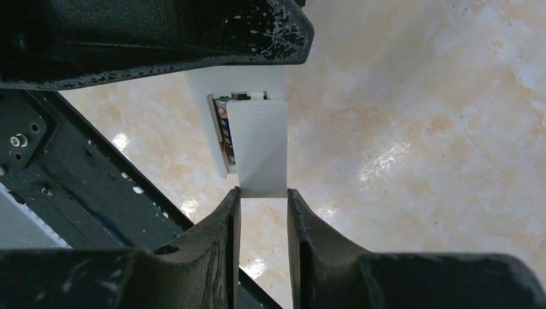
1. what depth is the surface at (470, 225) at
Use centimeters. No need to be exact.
Roughly 21 cm.
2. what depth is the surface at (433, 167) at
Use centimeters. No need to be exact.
Roughly 21 cm.
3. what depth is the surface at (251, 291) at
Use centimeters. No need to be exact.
Roughly 27 cm.
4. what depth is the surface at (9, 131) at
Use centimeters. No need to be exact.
Roughly 26 cm.
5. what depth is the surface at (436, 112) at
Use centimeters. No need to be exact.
Roughly 20 cm.
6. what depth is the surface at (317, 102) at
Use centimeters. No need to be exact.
Roughly 21 cm.
